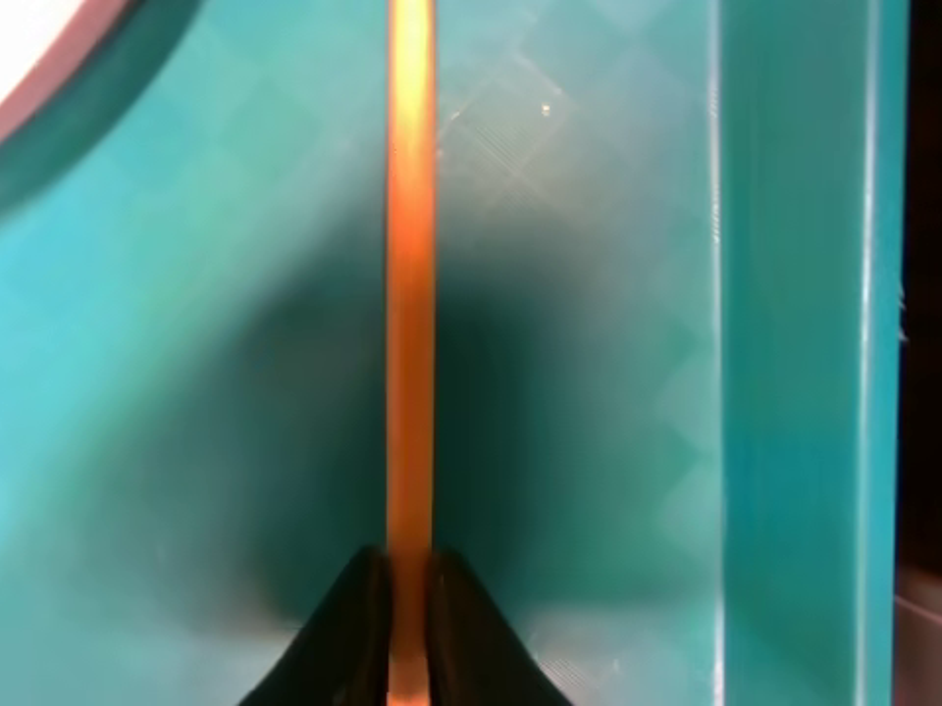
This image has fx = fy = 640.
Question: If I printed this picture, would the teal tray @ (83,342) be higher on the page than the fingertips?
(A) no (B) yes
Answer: (B)

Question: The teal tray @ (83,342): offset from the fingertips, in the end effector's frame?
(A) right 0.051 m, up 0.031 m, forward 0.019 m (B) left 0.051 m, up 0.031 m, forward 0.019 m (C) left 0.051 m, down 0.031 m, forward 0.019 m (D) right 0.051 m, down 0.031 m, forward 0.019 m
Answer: (B)

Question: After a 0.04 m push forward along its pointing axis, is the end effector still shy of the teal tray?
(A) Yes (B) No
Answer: (B)

